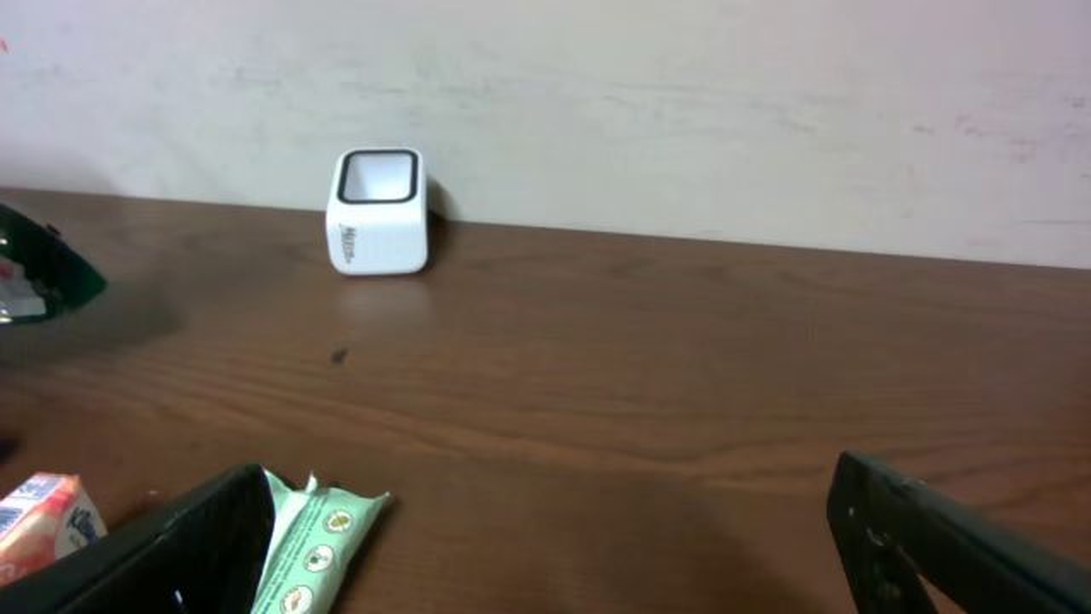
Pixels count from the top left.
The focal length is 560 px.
Assuming identical actual sizes, which would cover more pixels: the mint packet at (324, 521) or the white barcode scanner?
the mint packet
If a printer prints this photo starting from its top edge, which of the mint packet at (324, 521) or the white barcode scanner gets printed first?
the white barcode scanner
Which fits the blank to make this false, farther from or closer to: 'the white barcode scanner is ___ the camera than the mint packet at (324, 521)'?
closer to
If the centre marker had to be moved to sit on the white barcode scanner, should the marker go right or left?
left
